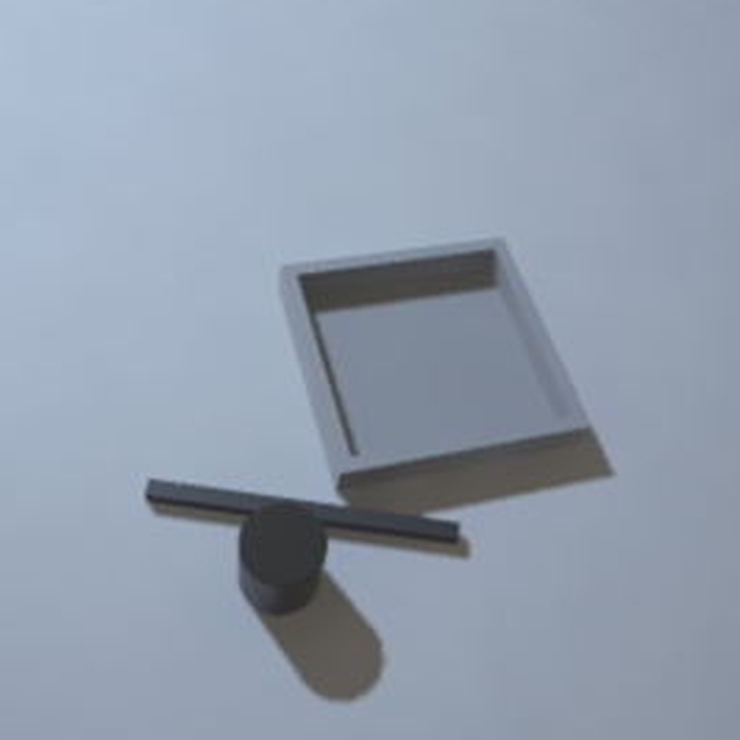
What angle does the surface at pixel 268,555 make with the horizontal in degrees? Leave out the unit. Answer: 0
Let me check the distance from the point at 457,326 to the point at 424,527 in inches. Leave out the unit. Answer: 5
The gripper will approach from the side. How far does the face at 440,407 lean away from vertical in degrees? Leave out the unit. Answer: 90
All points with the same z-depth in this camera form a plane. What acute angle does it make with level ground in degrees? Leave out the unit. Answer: 35
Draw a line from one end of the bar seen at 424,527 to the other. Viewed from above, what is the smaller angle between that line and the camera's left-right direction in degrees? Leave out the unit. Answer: 5
